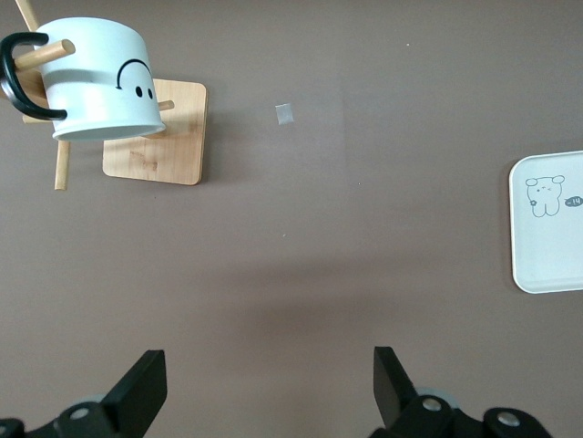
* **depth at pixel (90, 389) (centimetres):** 62.4
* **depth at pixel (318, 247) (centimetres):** 57.8
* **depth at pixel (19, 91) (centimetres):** 26.1
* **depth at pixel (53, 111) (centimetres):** 27.9
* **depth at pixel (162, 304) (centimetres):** 60.1
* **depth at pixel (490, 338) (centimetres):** 58.0
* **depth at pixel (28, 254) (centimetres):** 60.3
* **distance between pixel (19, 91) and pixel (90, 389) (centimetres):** 55.8
